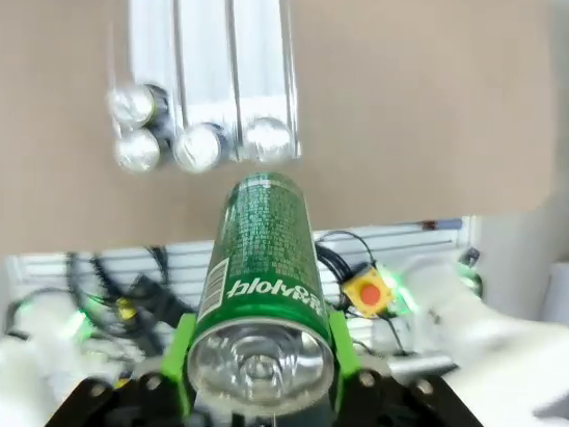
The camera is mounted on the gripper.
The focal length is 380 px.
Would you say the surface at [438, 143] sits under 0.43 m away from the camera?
No.
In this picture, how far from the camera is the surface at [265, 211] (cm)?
Approx. 18.6 cm.
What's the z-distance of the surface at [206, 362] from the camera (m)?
Approx. 0.113 m.
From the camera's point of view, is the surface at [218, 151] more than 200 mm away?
Yes.
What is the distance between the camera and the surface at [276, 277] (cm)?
Approx. 13.7 cm.
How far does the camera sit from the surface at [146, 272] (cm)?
Approx. 72.4 cm.
